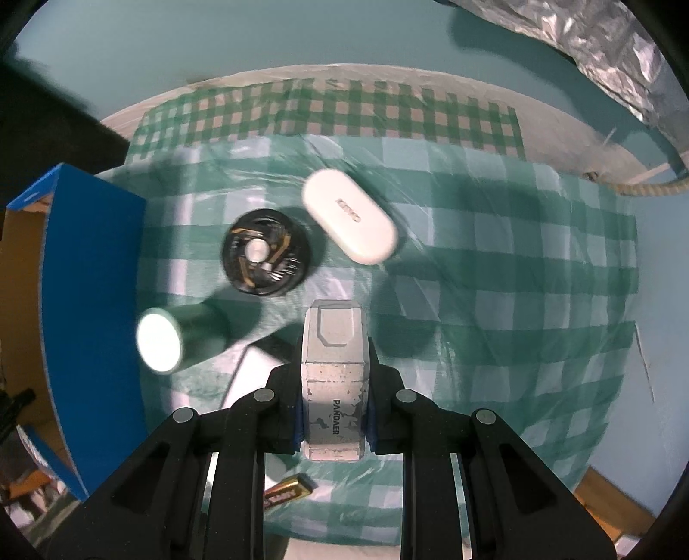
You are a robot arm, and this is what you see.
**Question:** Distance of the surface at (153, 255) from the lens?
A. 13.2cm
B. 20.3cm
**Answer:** B

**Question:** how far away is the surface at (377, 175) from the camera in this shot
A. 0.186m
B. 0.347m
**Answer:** A

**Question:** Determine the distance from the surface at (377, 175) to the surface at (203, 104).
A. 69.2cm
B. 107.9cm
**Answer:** A

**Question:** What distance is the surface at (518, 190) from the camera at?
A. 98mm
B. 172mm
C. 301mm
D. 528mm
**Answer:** B

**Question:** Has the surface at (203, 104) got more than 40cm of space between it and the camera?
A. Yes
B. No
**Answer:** A

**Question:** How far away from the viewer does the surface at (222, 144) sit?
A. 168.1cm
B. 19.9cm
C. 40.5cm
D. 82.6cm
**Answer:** B

